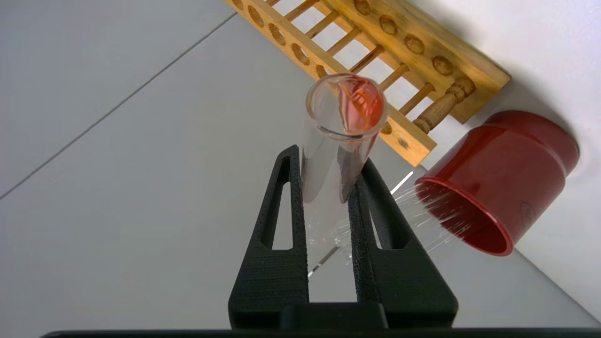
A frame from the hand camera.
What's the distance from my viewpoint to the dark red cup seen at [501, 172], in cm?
20.7
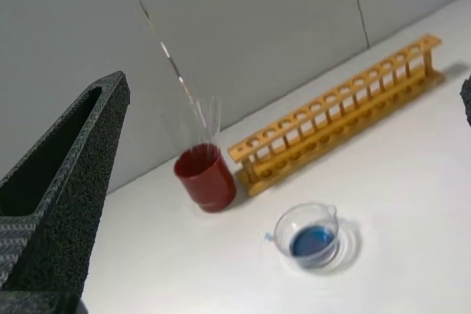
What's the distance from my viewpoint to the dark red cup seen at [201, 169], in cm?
72.2
